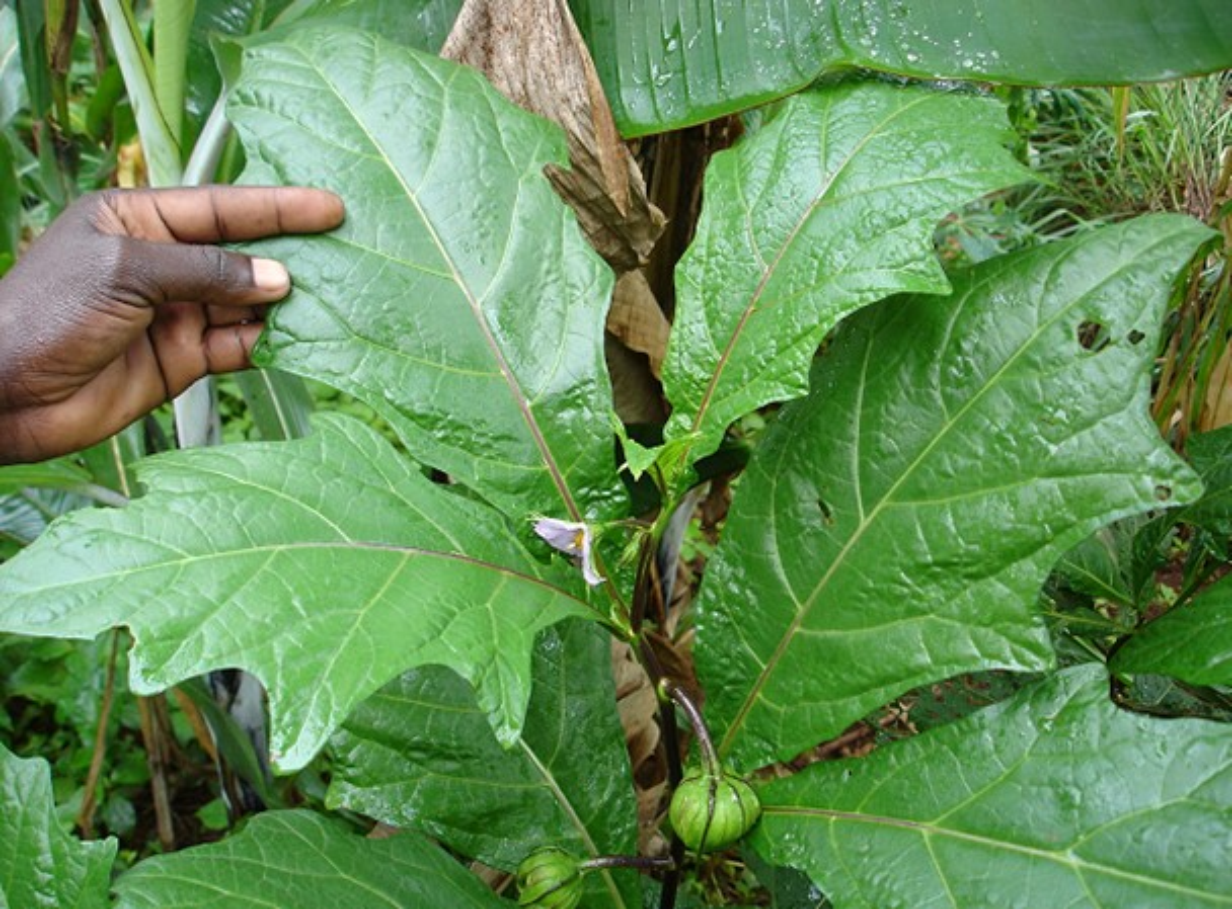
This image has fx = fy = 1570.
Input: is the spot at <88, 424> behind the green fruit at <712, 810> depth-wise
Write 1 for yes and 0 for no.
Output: 1
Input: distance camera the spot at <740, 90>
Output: 758 millimetres.
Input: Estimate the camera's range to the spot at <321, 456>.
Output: 637 millimetres.
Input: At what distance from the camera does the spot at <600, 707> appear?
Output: 726 millimetres.
